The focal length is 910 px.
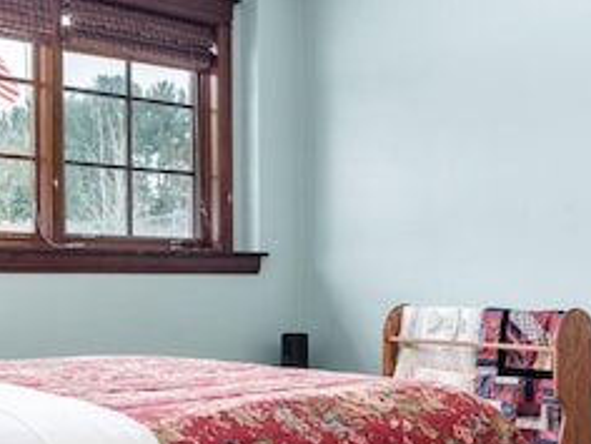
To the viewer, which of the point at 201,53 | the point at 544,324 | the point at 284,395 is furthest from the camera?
the point at 201,53

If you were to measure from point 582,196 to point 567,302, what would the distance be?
0.42m

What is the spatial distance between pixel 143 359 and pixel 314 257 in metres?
2.27

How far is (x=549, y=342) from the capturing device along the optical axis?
3424 mm

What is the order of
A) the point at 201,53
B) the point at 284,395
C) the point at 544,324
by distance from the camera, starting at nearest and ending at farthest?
the point at 284,395, the point at 544,324, the point at 201,53

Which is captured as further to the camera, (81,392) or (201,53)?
(201,53)

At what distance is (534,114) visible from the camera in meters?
3.87

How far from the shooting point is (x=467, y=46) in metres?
4.13

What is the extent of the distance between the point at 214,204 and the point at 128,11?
3.32 ft

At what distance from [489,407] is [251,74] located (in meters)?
3.04

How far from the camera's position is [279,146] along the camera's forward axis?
4.74 meters

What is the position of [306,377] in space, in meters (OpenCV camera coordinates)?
(0.02, 0.36, 2.08)

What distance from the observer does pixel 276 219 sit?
4.69 metres

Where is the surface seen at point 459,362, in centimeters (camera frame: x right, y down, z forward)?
(65, 57, 366)

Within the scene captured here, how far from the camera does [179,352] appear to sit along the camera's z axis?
4254mm

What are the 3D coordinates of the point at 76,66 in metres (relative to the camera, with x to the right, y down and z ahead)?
(-1.00, -0.70, 4.15)

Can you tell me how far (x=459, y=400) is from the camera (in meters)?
1.92

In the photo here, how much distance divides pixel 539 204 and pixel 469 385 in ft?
2.65

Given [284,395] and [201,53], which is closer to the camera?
[284,395]

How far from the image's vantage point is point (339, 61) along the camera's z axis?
15.4ft

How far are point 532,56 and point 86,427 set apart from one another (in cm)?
303

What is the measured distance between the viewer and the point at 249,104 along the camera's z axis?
472 centimetres
